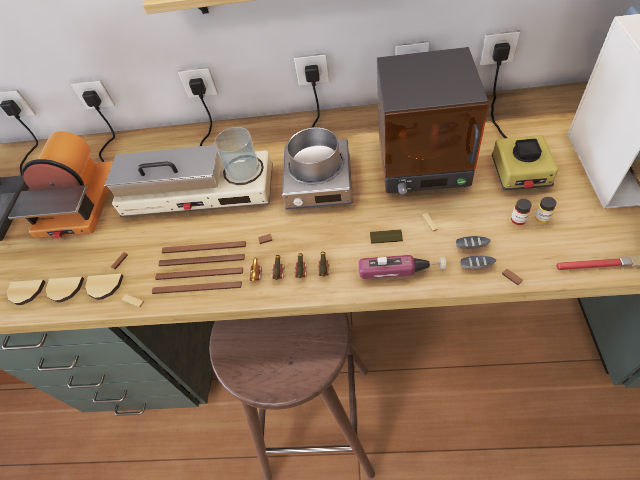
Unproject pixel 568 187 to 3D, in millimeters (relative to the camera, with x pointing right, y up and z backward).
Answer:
(563, 119, -1035)

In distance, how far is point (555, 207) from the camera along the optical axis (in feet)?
3.303

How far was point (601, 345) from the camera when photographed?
158.4 cm

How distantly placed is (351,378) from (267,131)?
2.567 feet

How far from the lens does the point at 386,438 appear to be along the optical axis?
5.157ft

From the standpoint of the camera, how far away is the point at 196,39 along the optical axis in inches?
44.85

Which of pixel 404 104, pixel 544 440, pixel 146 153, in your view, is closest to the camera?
pixel 404 104

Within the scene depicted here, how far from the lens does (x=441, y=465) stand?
1502 millimetres

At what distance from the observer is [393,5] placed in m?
1.074

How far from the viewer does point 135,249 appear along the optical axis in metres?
1.085

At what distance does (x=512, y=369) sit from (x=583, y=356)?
26.0cm

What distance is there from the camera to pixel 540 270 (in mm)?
920

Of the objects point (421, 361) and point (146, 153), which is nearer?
point (146, 153)

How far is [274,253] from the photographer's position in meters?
1.027

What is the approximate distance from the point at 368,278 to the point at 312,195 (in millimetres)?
240

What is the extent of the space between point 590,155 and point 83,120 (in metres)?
1.348

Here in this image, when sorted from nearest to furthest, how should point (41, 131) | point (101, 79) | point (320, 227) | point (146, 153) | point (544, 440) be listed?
point (320, 227), point (146, 153), point (101, 79), point (41, 131), point (544, 440)

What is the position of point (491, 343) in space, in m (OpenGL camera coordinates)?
(0.647, -0.391, -1.723)

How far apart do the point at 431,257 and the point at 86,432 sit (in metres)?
1.503

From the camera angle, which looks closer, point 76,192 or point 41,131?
point 76,192

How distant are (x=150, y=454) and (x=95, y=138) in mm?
1109

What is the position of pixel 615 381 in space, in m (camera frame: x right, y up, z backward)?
(0.978, -0.468, -1.511)

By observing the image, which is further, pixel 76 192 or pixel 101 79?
pixel 101 79
